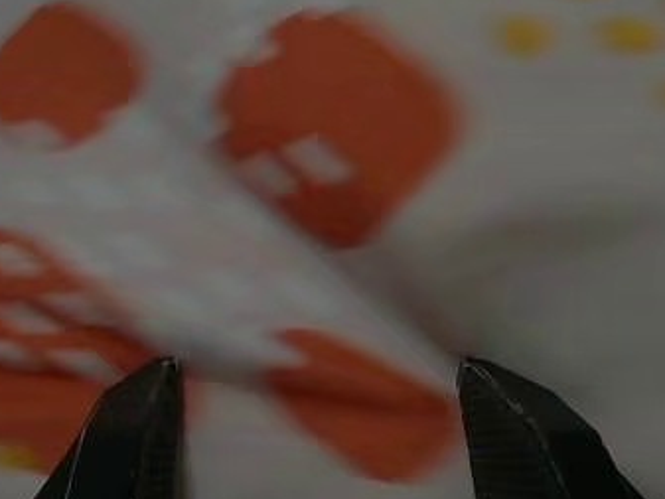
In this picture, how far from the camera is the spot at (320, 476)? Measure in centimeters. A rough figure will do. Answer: 11
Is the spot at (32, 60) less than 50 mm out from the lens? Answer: Nope.
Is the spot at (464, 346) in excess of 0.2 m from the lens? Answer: Nope.
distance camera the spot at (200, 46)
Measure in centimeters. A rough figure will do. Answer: 12
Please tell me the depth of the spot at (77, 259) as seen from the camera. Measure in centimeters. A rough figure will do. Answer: 12
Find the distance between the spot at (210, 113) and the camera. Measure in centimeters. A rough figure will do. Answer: 12
